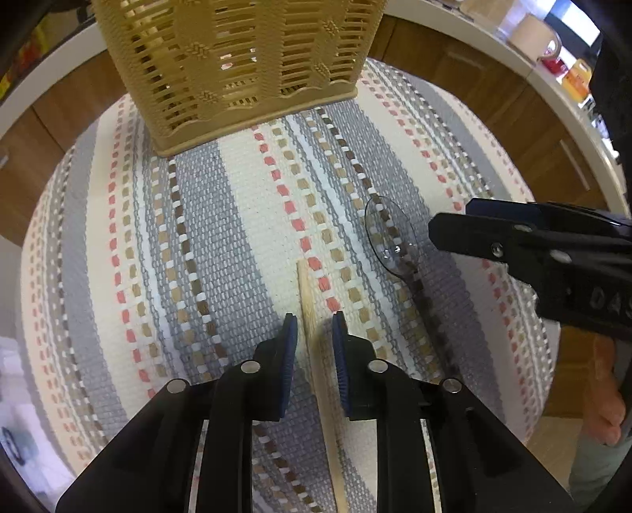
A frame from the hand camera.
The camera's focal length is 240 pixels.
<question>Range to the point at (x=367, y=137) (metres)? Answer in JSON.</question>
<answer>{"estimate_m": 0.175}</answer>
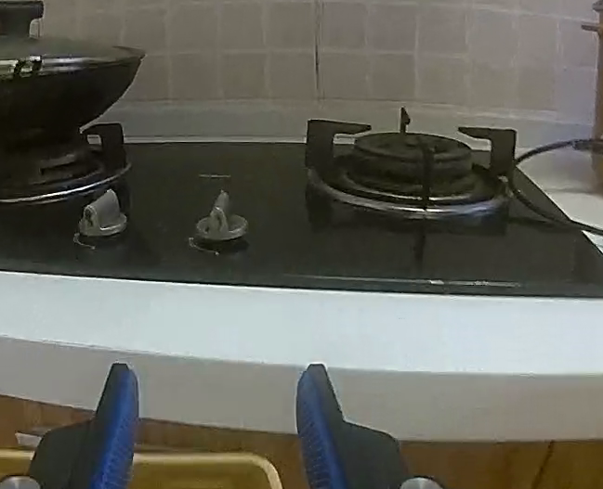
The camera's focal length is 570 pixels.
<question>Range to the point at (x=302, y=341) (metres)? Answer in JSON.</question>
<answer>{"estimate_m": 0.329}</answer>
